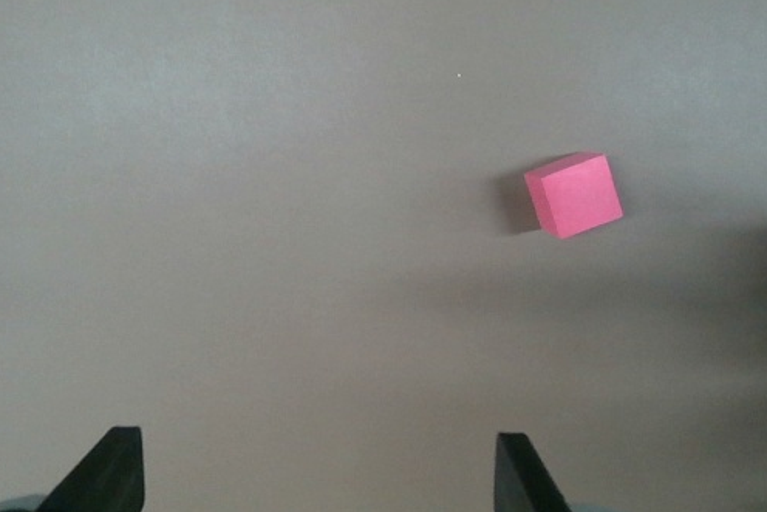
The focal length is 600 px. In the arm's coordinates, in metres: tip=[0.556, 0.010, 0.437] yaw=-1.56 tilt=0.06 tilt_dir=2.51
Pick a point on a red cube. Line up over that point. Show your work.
Red cube: pixel (574, 194)
Going straight down, the gripper lands at: (363, 241)
Error right in the picture ~ 0.190 m
Error up in the picture ~ 0.049 m
Picture right, in the arm's axes = (cos(yaw), sin(yaw)) = (cos(-1.56), sin(-1.56)) = (0.011, -1.000)
Picture up, in the arm's axes = (-sin(yaw), cos(yaw)) = (1.000, 0.011)
Move = error right * picture right + error up * picture up = 0.190 * (0.011, -1.000) + 0.049 * (1.000, 0.011) = (0.051, -0.189) m
Goal = tip + move = (0.556, 0.010) + (0.051, -0.189) = (0.607, -0.179) m
Distance to move = sqrt(0.051**2 + (-0.189)**2) = 0.196 m
Lined up before moving (within 0.02 m)? 0.196 >= 0.02, so no
